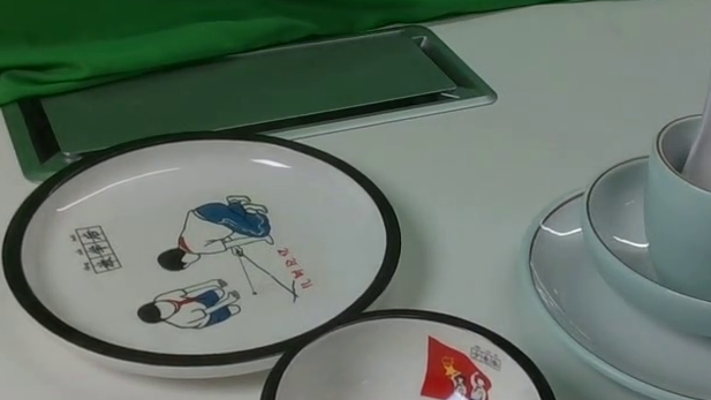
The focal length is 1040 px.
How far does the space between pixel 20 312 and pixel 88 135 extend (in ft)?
0.503

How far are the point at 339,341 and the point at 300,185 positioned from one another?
0.169 metres

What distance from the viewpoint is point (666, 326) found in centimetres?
48.9

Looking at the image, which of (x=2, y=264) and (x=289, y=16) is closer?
(x=2, y=264)

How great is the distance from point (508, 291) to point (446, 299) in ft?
0.111

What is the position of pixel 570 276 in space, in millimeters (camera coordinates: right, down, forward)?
(110, 39, 524)

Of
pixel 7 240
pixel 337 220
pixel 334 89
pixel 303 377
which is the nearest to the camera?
pixel 303 377

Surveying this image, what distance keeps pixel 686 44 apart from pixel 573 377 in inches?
15.46

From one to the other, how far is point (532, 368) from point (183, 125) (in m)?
0.313

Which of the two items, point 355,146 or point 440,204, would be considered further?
point 355,146

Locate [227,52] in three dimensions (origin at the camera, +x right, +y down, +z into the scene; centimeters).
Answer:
(-8.5, -9.9, 71.4)

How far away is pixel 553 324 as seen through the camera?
0.482m

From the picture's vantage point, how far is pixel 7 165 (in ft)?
1.997

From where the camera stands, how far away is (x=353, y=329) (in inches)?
16.89

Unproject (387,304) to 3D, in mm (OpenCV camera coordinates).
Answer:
(16, 53, 519)

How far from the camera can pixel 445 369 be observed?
439 mm

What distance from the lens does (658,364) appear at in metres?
0.479

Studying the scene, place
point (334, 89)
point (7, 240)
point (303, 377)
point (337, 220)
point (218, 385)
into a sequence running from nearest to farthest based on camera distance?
1. point (303, 377)
2. point (218, 385)
3. point (7, 240)
4. point (337, 220)
5. point (334, 89)

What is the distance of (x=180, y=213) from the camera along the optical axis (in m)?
0.565

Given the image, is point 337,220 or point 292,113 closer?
point 337,220

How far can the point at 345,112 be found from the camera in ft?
2.194

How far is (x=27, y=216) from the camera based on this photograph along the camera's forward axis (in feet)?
1.743

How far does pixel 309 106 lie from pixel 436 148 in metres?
0.087
